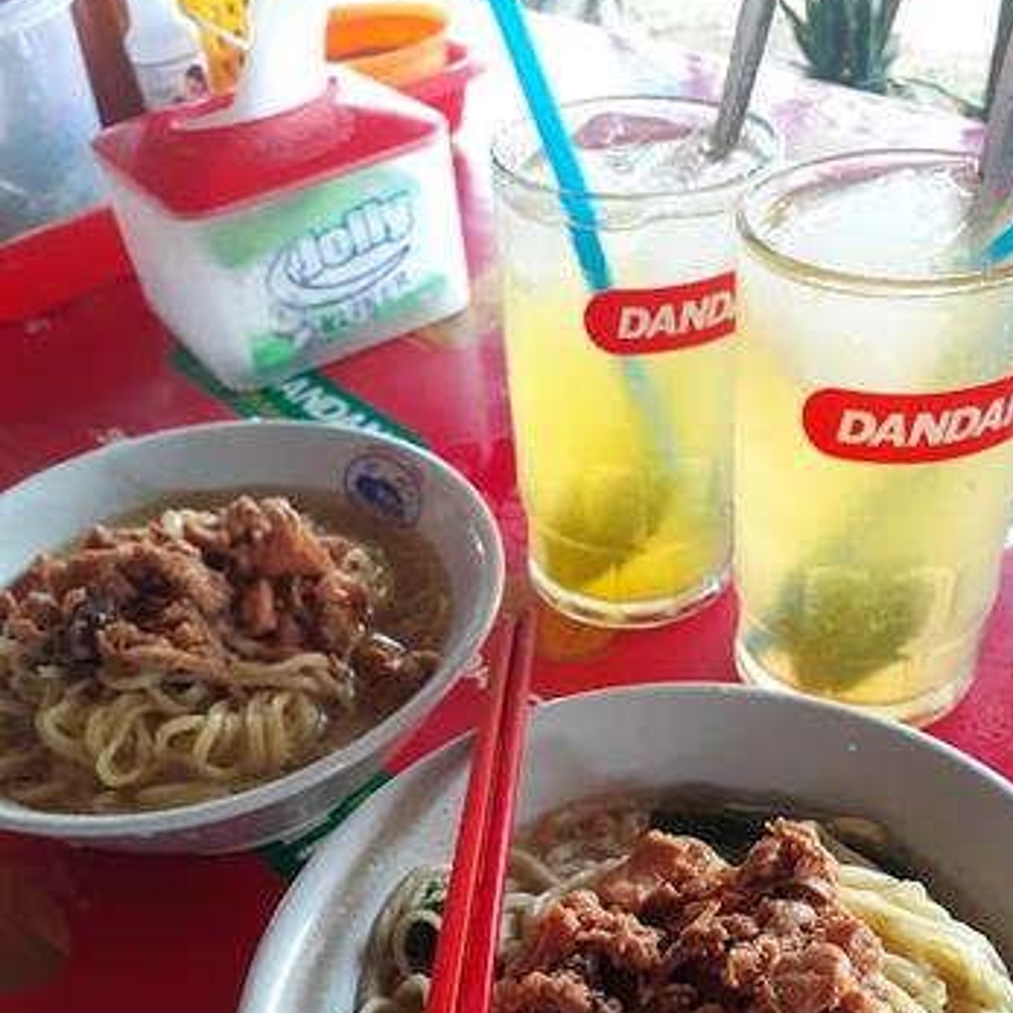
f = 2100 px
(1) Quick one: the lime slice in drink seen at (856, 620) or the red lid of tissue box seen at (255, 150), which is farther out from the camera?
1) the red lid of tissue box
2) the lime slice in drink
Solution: 1
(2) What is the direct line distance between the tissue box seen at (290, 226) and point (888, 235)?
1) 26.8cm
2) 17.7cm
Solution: 1
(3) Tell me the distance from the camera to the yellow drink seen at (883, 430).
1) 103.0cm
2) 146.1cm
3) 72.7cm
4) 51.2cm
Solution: 4
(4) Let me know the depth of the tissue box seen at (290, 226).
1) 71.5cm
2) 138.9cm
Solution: 1
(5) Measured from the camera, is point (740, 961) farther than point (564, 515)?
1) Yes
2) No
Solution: 2
